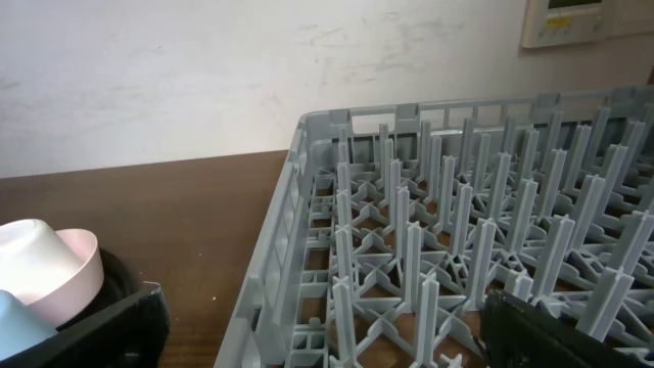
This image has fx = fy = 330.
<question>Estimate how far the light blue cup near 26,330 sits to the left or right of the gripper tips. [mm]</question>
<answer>Left 210 millimeters.</answer>
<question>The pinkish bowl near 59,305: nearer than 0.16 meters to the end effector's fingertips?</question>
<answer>No.</answer>
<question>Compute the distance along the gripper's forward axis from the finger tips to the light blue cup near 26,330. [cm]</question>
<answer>9 centimeters.</answer>
